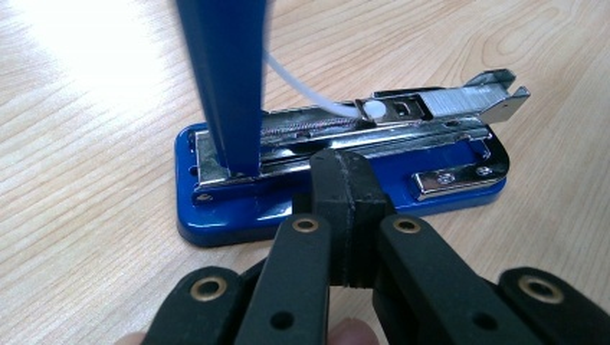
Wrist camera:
[INFO] the blue stapler seen at (389, 170) distance from viewpoint: 122 mm.
[INFO] the surface at (135, 325) distance from viewpoint: 92 mm.
[INFO] the surface at (497, 245) distance from viewpoint: 122 mm.
